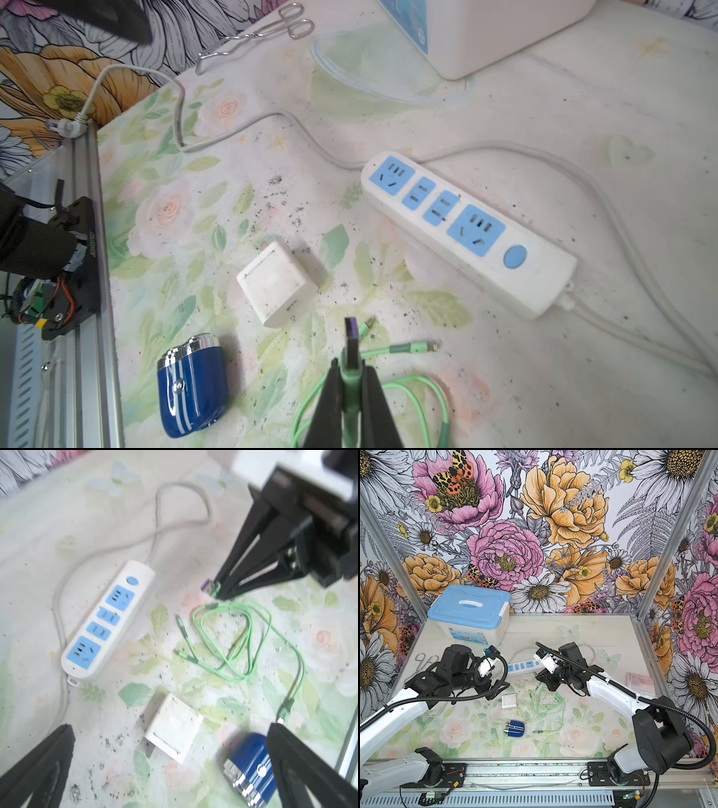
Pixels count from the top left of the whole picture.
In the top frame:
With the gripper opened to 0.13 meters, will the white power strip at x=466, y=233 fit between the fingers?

yes

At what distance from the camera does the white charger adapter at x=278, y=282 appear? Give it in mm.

234 millimeters

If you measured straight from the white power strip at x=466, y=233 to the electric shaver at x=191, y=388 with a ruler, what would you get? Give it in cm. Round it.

26 centimeters

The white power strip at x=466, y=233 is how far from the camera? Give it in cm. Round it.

21 centimeters

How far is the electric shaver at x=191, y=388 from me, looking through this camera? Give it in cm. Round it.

21 centimeters

